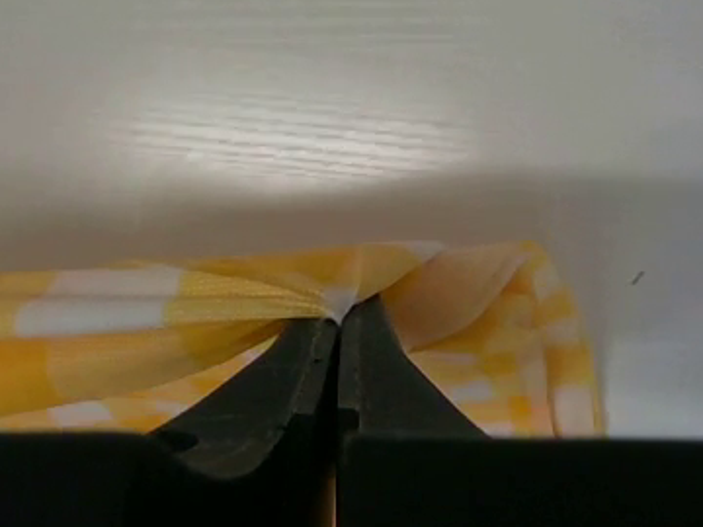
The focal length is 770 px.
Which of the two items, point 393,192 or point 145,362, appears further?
point 393,192

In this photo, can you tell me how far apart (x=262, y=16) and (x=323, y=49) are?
29 millimetres

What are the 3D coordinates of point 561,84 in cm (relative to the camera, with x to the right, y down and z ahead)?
(7.8, -6.7, 27.9)

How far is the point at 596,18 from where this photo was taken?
272 mm

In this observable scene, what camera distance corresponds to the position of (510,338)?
0.933 feet

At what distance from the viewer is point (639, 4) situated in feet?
0.876

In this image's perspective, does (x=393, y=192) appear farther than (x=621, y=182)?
Yes

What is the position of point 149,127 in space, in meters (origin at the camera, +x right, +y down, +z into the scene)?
(-0.086, -0.058, 0.324)

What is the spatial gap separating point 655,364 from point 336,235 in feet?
0.433

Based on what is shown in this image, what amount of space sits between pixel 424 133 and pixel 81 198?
155 millimetres

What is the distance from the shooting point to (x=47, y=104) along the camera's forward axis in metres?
0.335

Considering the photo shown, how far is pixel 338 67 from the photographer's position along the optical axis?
299 mm

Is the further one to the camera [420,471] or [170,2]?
[170,2]

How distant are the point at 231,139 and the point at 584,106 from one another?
0.464 feet

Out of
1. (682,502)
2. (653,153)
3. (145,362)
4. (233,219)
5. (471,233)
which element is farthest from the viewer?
(233,219)

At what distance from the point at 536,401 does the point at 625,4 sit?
0.488ft

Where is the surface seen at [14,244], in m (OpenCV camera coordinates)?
(-0.153, -0.009, 0.352)

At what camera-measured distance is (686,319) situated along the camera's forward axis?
282mm

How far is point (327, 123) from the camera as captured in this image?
0.998ft

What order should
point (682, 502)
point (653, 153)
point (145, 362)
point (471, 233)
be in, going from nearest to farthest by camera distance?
point (682, 502) → point (145, 362) → point (653, 153) → point (471, 233)

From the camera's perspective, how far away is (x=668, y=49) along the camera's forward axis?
26.7 centimetres

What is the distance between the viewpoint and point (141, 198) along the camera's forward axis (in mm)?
331

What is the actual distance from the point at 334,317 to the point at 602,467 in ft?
0.295
